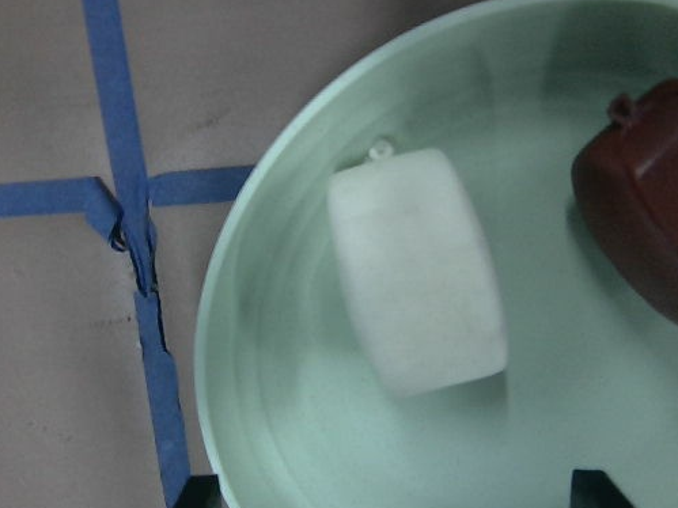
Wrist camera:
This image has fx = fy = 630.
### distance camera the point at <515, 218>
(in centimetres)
18 centimetres

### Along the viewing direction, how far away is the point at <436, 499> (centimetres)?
20 centimetres

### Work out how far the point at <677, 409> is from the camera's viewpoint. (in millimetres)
197 millimetres

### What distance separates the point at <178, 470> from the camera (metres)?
0.21 metres

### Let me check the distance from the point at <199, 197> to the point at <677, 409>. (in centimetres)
16 centimetres

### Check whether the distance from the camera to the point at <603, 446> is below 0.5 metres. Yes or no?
yes

